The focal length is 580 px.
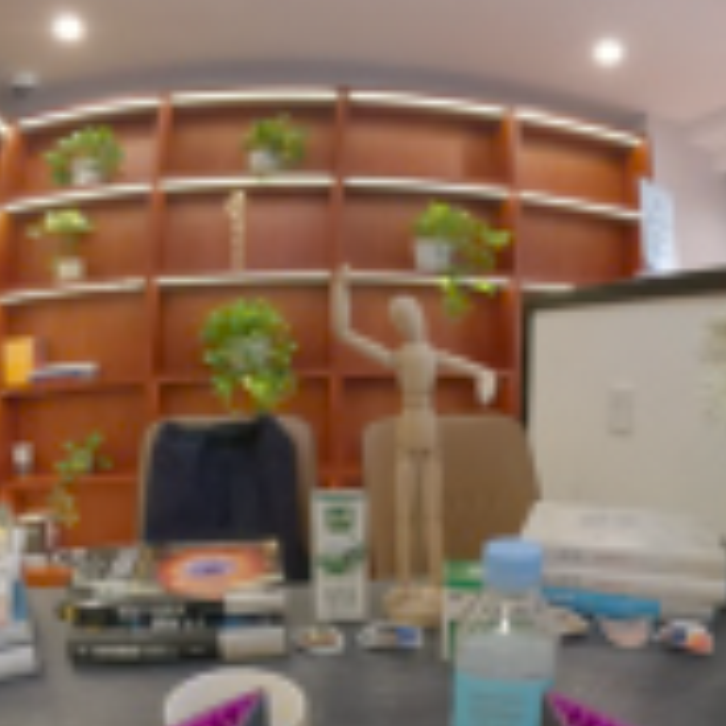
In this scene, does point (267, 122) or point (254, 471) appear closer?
point (254, 471)

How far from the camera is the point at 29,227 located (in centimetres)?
245.6

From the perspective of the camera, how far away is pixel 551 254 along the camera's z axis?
2771 millimetres

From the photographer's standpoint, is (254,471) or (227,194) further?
(227,194)

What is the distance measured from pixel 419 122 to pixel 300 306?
109.2cm

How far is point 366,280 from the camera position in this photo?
253.9 cm

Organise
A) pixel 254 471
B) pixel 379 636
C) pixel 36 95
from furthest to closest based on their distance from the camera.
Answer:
pixel 36 95
pixel 254 471
pixel 379 636

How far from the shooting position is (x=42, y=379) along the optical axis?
7.854 ft

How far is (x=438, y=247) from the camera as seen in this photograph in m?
2.517

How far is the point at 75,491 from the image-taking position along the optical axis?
2431mm

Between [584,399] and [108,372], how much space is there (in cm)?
210.3

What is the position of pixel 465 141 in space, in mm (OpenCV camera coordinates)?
(484, -1125, 2710)

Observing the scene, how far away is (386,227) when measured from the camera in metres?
2.627

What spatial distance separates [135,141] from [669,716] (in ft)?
9.393

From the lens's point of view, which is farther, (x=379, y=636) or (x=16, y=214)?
(x=16, y=214)

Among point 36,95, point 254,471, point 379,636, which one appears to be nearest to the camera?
point 379,636

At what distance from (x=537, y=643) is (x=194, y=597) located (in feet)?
1.139

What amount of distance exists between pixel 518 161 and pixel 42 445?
8.655 feet

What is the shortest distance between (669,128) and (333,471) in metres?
2.641

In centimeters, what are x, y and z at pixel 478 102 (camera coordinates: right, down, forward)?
(53.7, -131.8, 261.4)

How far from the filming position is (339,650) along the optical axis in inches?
18.67

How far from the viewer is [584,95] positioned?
2661mm

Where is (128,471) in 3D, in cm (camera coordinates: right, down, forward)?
(-109.9, 46.7, 250.3)
